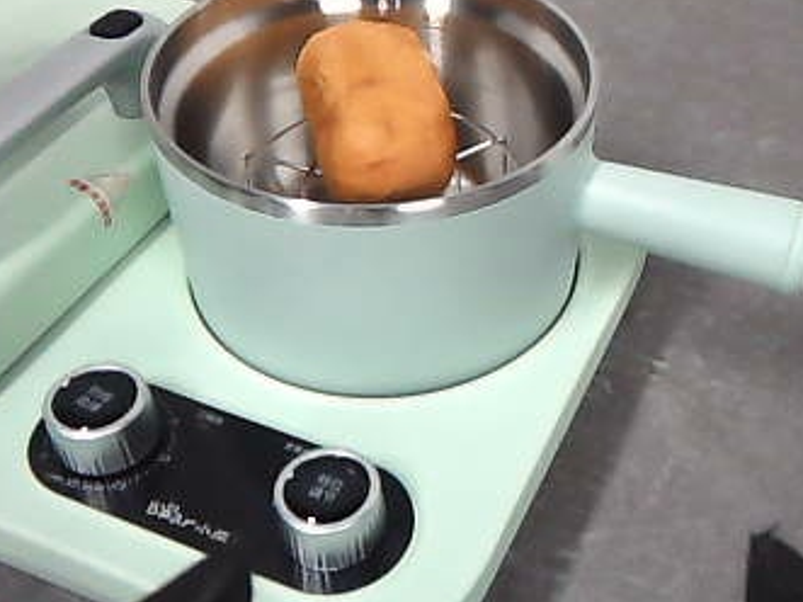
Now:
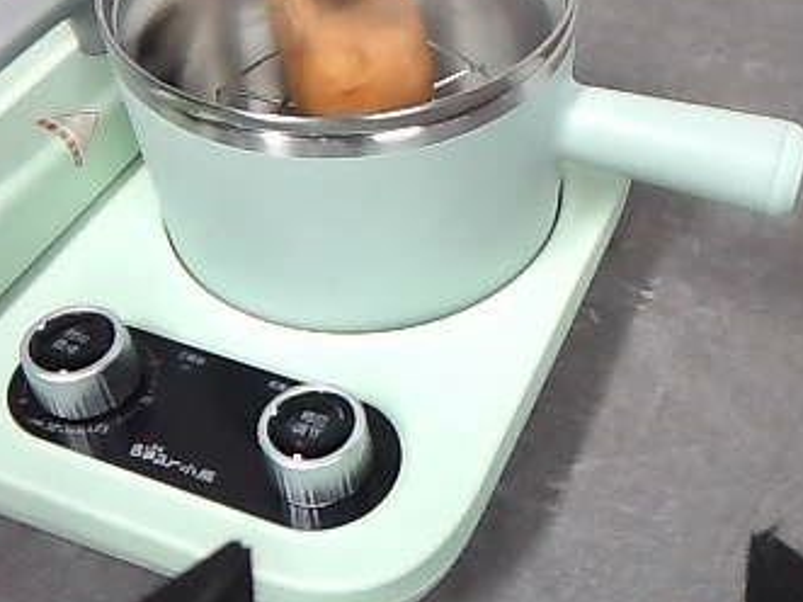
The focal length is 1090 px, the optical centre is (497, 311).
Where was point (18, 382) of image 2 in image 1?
[39, 437]
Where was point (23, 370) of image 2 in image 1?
[44, 425]
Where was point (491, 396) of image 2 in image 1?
[504, 464]
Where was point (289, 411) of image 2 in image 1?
[305, 474]
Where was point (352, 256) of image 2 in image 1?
[372, 321]
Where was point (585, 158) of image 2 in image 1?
[604, 231]
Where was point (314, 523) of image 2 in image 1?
[325, 587]
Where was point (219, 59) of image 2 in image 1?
[249, 126]
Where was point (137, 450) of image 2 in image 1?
[153, 508]
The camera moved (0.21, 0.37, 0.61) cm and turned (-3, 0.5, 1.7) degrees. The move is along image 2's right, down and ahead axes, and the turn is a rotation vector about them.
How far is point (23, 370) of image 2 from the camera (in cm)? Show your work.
Match in image 1: (44, 425)
Lens distortion: small
With the camera's turn undone = (44, 425) rotated by (3, -0.5, -1.7) degrees = (38, 381)
Disparity in x = 38 - 23 = 15 px
Pixels from centre = 38 - 497 = -459 px
Depth = (focal length * move right - pixels from centre * move ahead) / disparity = (1090 * 0.21 - (-459) * 0.61) / 15 = (228.9 - (-279.99)) / 15 = 508.89 / 15 = 33.9 cm
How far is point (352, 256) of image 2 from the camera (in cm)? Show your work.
Match in image 1: (372, 321)
Lens distortion: small
With the camera's turn undone = (372, 321) rotated by (3, -0.5, -1.7) degrees = (362, 268)
Disparity in y = 268 - 256 = 12 px
Pixels from centre = 268 - 311 = -43 px
Depth = (focal length * move down - pixels from centre * move ahead) / disparity = (1090 * 0.37 - (-43) * 0.61) / 12 = (403.3 - (-26.23)) / 12 = 429.53 / 12 = 35.8 cm
